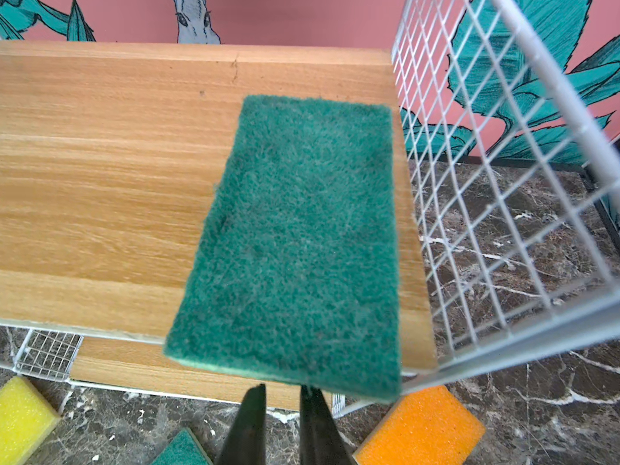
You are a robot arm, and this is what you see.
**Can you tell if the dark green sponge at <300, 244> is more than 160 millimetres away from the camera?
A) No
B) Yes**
A)

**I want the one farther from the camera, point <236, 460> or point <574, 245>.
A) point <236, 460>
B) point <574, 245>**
B)

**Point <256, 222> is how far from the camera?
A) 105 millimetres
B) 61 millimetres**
A)

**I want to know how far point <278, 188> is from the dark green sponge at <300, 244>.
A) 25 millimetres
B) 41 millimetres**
A)

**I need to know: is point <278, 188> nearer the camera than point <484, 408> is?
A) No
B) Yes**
B)

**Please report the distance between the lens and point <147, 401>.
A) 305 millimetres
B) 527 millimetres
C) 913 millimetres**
A)

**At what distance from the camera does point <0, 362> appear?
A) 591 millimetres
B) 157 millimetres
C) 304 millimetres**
C)

